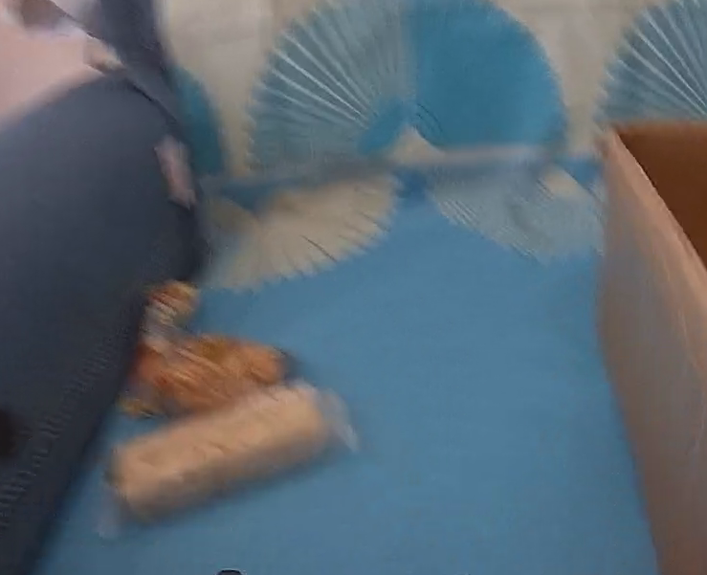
Q: How far is the point at (215, 453) from where the picture was taken? Measure in millimeters. Just the number.
A: 338
Q: whats closer to the camera the point at (99, 436) or the point at (448, 197)
A: point at (99, 436)
Q: In this image, is the point at (165, 144) over 300 mm away from the camera? Return a boolean.
A: true
Q: Could you check if the point at (136, 286) is closer to the camera than 700 mm? Return a boolean.
A: true
Q: Can you tell me which is farther away, the point at (16, 165) or the point at (27, 384)?
A: point at (16, 165)
